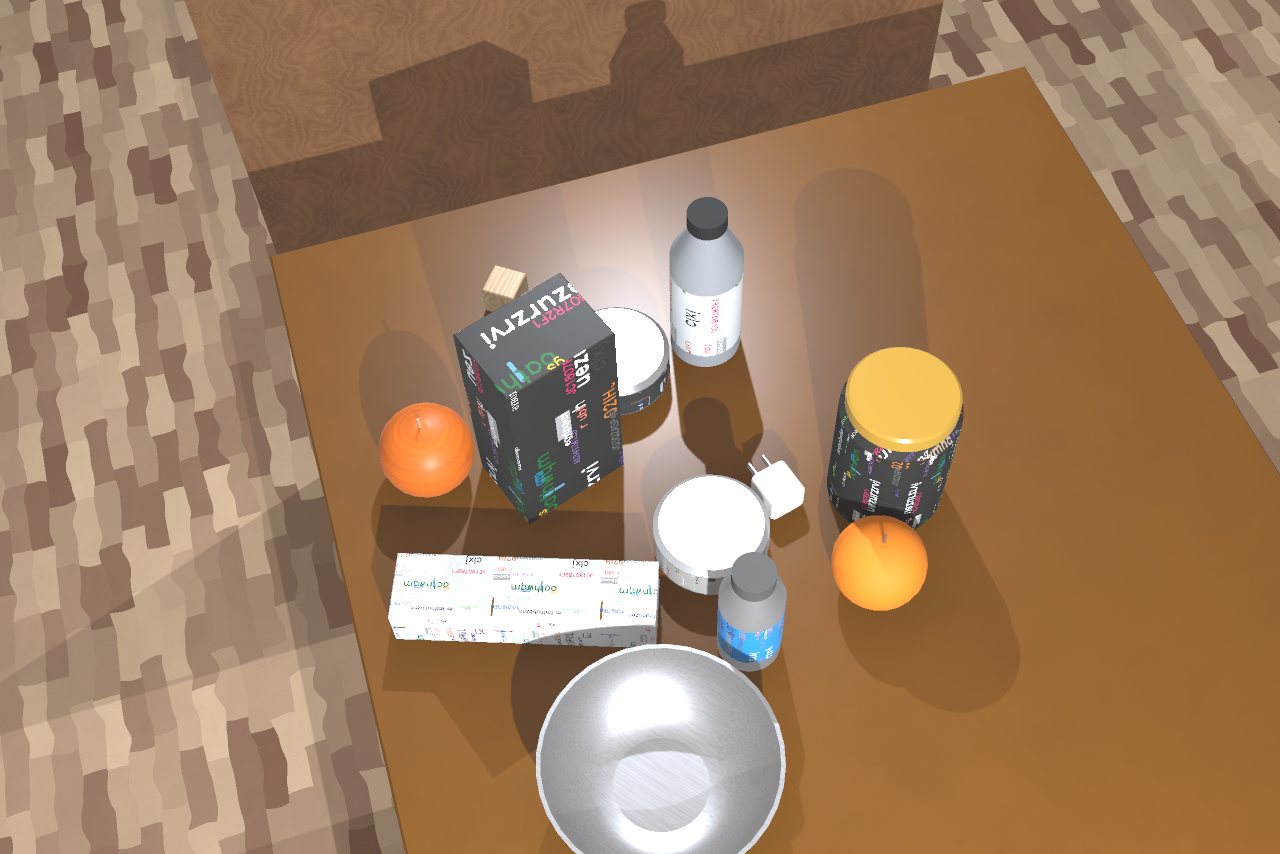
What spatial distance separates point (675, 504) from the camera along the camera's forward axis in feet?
3.610

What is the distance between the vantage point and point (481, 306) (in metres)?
1.244

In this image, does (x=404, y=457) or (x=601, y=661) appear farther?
(x=404, y=457)

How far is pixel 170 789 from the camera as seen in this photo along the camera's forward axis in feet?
5.557

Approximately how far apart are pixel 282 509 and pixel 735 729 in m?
1.003

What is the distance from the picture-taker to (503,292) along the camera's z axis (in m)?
1.217

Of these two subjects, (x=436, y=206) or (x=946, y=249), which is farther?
(x=436, y=206)

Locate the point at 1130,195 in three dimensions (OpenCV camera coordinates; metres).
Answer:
(0.686, -0.324, 2.114)

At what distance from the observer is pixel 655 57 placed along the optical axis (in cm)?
147.8

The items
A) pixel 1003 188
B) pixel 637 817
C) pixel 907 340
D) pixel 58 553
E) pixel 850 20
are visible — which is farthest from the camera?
pixel 58 553

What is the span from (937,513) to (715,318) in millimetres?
222

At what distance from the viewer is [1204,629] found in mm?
1075

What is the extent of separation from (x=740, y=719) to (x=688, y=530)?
14.4 centimetres

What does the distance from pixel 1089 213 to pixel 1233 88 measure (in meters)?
1.104

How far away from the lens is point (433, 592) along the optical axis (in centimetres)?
106.4

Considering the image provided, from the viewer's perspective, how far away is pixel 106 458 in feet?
6.327

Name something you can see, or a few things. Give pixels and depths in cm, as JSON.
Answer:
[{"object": "bowl", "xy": [660, 756], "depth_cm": 103.1}, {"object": "cube", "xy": [503, 287], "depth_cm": 121.9}]

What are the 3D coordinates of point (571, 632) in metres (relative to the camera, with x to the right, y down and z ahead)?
(-0.048, 0.144, 1.062)
